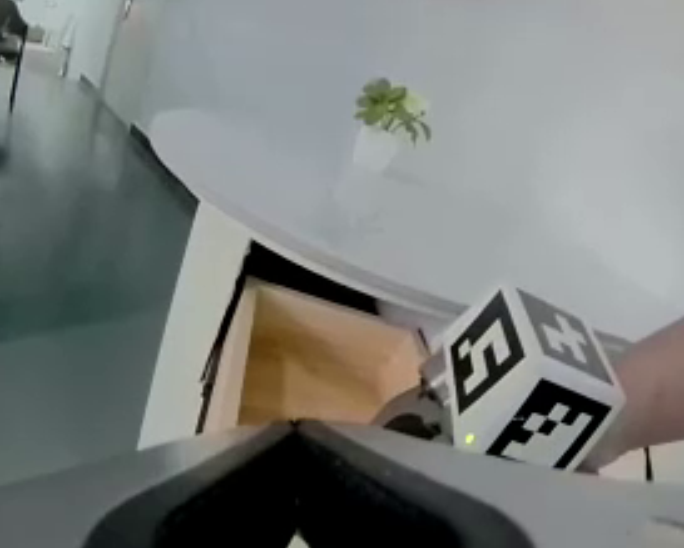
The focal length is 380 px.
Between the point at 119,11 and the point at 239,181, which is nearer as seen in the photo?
the point at 239,181

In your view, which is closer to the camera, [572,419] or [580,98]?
[572,419]

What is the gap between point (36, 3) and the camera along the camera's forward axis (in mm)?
3114

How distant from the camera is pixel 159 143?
302 mm

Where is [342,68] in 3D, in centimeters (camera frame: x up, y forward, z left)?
(81.0, 136.7, -1.3)

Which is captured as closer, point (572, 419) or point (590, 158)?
point (572, 419)

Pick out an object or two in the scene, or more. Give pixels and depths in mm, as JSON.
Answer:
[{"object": "drawer", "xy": [294, 359], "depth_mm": 469}]

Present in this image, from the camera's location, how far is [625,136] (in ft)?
2.822

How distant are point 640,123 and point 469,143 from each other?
1.603 feet

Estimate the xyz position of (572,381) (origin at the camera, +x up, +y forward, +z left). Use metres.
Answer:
(-0.046, 0.146, -0.096)

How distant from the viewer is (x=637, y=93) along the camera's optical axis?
2.688ft

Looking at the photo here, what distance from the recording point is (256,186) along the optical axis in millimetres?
306

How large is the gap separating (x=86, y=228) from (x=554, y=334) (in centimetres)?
172.4

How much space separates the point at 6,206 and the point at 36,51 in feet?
12.856

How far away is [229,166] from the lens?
0.323 m

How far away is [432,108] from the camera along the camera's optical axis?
1179 millimetres

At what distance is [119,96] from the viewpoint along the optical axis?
8.990 feet

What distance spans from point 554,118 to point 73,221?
183.7 cm
